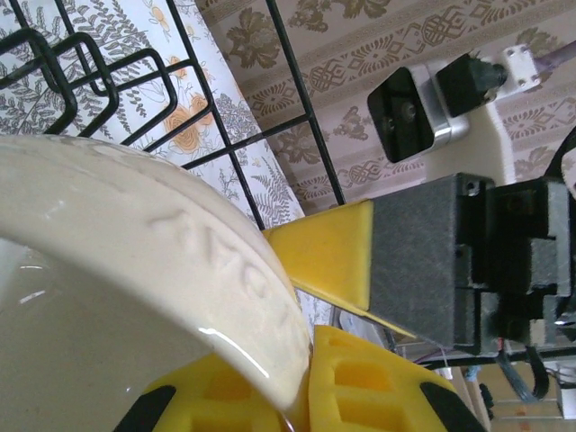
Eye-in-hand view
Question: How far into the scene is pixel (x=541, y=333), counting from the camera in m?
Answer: 0.119

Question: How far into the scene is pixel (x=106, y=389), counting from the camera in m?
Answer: 0.118

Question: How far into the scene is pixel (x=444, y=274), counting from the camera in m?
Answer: 0.118

